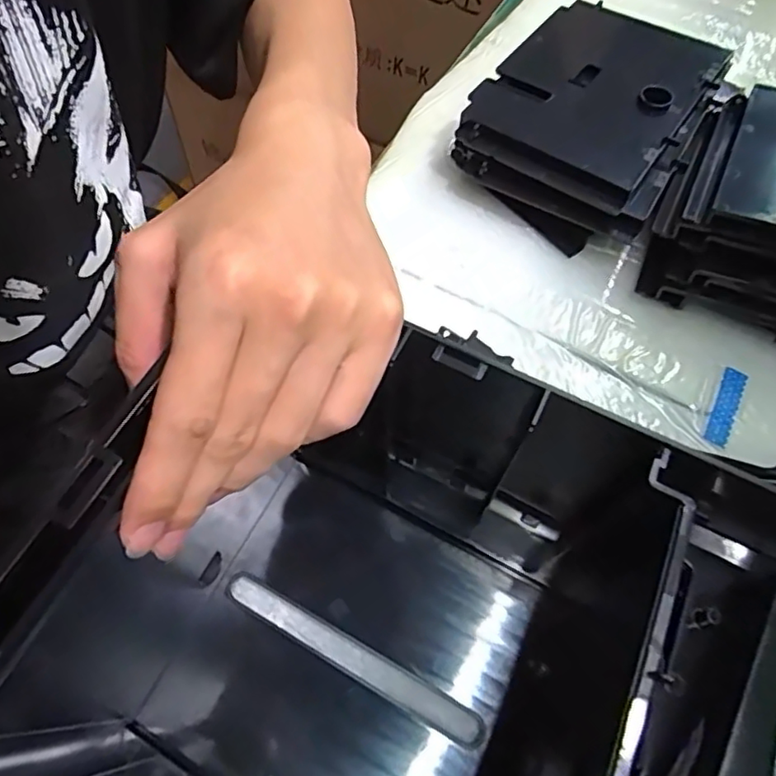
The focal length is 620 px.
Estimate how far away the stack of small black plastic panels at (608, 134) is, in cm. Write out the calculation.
Opposite edges: (639, 19), (536, 211)
Actual span ≈ 15.2 cm
Span in pixels = √((639 − 536)² + (211 − 19)²) = 218 px
Distance = focal length × actual span ÷ span in pixels = 620 × 15.2 ÷ 218 = 43.2 cm
